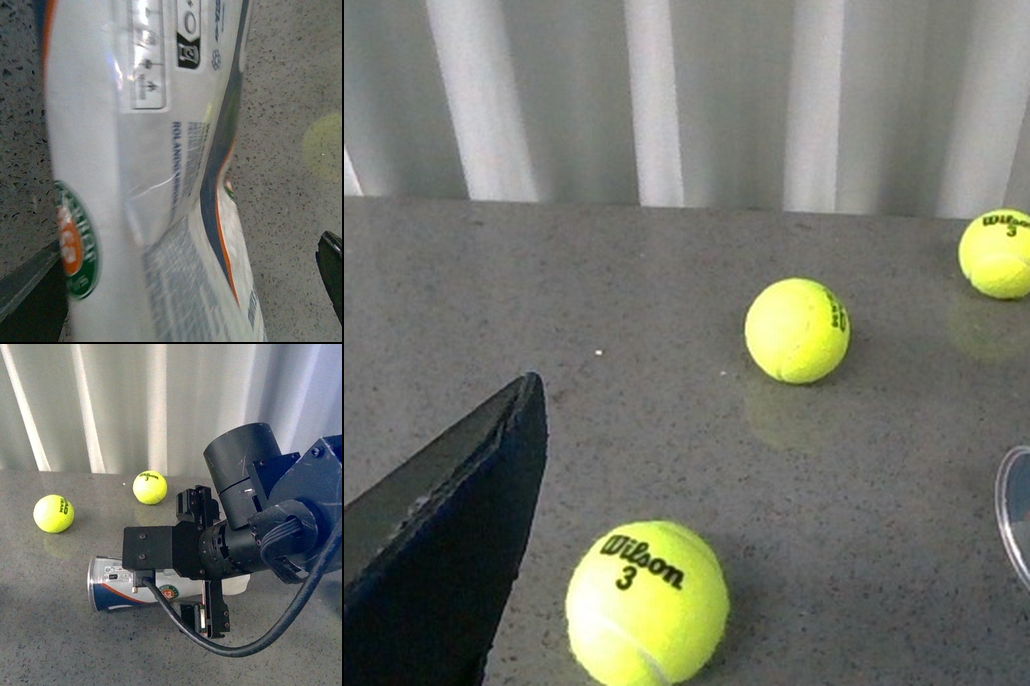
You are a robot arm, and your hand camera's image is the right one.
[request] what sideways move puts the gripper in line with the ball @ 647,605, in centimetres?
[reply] 6.3 to the left
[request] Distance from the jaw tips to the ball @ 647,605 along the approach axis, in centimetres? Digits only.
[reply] 11.6
